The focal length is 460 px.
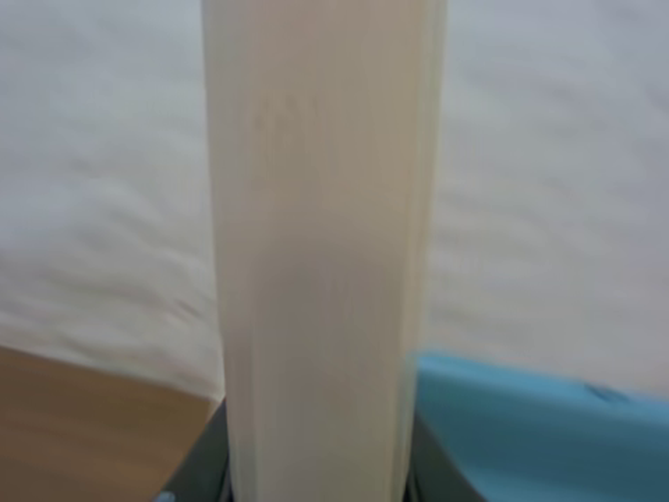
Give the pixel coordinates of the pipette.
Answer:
(324, 251)

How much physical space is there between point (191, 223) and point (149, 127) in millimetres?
111

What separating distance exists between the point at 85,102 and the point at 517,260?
488 mm

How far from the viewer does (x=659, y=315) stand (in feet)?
1.54

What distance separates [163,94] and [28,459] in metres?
0.39

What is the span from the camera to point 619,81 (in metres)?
0.42

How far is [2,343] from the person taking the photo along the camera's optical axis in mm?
583

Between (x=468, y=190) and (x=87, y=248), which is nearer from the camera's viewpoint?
(x=468, y=190)

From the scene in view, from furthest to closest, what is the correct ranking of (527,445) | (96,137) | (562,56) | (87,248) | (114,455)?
(87,248) > (96,137) > (114,455) > (562,56) > (527,445)

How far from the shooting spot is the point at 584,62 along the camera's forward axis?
16.43 inches

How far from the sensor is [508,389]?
0.18 metres

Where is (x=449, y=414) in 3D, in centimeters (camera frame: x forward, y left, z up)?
(18.7, -4.7, -6.7)

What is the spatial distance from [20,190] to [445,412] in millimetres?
552

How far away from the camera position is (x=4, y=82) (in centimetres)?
49.1

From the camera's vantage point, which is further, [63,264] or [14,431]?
[63,264]

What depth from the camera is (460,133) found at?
44.6 centimetres

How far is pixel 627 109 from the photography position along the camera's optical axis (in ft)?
1.39

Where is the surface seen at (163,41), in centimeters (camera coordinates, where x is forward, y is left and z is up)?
(45.7, 17.4, 21.4)
